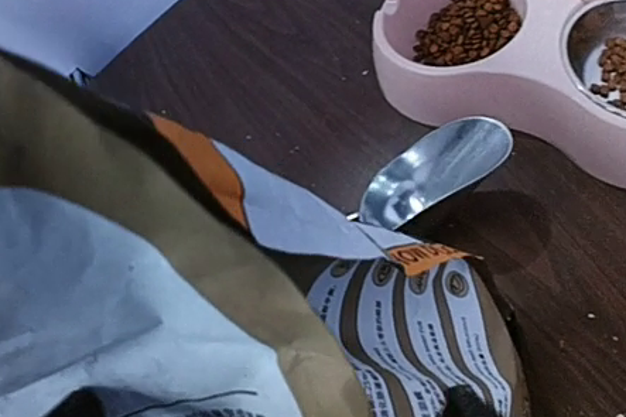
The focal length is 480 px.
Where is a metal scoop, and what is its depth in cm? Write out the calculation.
Pixel: (438, 166)
Edges: (415, 141), (448, 198)
Apparent span = sqrt((448 - 415)^2 + (198 - 141)^2) = 66 px
Physical span ≈ 4.3 cm
Depth = focal length * physical span / apparent span = 480 * 4.3 / 66 = 31.3 cm
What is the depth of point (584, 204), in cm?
27.1
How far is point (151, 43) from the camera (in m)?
0.66
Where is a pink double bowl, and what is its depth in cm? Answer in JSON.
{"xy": [537, 123], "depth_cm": 30.1}
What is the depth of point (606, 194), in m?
0.26
